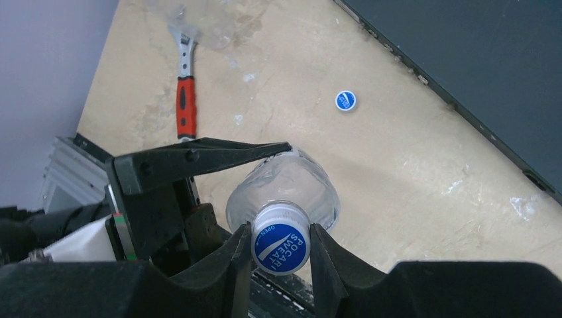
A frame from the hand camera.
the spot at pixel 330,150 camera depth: 43.4 centimeters
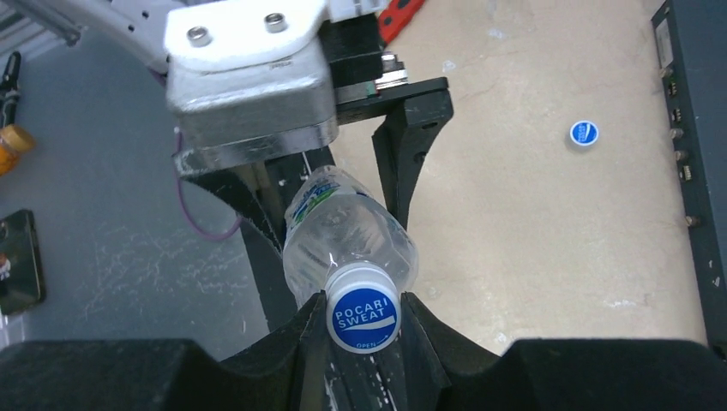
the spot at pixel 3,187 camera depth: 59.5 centimeters
